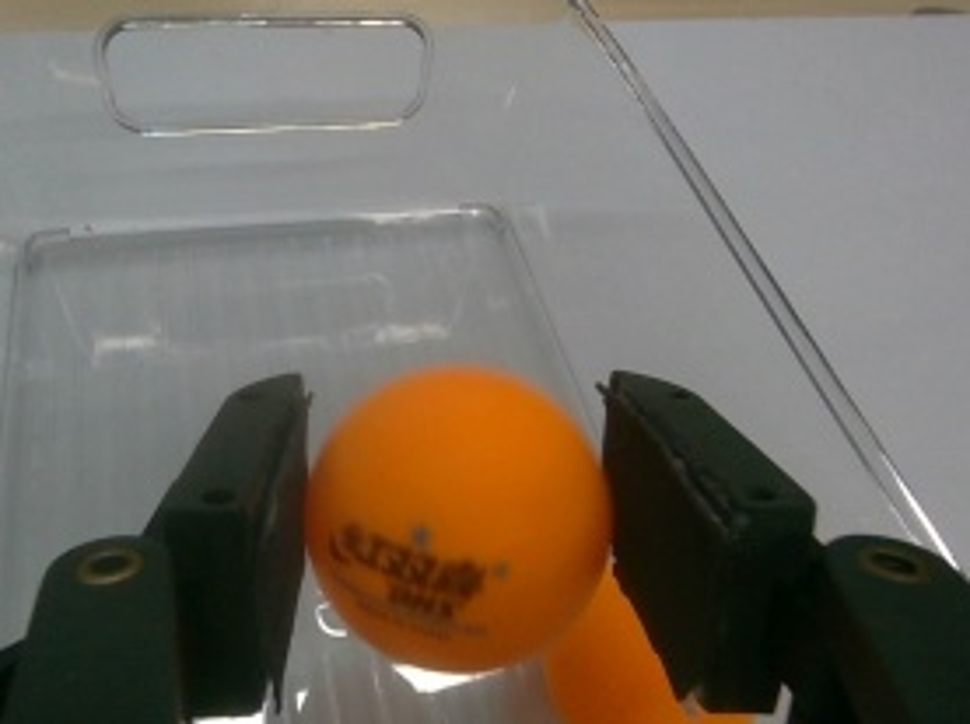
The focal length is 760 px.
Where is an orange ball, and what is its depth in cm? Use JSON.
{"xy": [456, 505], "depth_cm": 8.2}
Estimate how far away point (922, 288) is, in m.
0.259
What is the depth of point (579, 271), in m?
0.247
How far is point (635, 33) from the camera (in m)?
0.334
